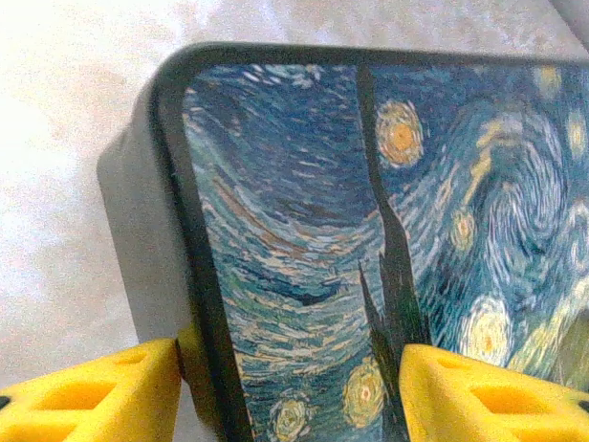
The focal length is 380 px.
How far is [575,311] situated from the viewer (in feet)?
0.500

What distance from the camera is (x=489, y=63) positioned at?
11.4 cm

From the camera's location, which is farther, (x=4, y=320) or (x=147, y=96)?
(x=4, y=320)

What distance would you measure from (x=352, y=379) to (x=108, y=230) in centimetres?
9.9

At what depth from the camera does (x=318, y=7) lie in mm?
188

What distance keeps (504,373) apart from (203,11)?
16.1 cm

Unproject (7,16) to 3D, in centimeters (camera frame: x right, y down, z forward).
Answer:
(-9.0, -6.4, 11.7)

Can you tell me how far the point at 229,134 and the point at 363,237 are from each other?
0.126 feet

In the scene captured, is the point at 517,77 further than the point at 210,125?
Yes

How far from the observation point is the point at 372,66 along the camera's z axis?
88 mm

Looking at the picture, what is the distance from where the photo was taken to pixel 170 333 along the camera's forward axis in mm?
93

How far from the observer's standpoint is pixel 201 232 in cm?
6.9

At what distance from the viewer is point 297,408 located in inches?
3.08

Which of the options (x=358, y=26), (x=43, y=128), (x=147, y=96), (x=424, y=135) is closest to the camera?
(x=147, y=96)

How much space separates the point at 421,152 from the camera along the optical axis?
9.7cm

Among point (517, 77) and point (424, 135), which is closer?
point (424, 135)

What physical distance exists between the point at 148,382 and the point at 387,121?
3.05 inches

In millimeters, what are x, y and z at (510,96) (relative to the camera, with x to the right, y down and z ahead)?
(70, -40, 121)

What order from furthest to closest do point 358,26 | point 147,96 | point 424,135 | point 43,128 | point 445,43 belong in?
point 445,43 > point 358,26 > point 43,128 > point 424,135 > point 147,96

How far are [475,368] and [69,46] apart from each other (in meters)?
0.153

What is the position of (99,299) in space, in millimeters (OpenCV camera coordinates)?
(-69, 28, 132)

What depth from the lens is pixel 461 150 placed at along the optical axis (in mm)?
106
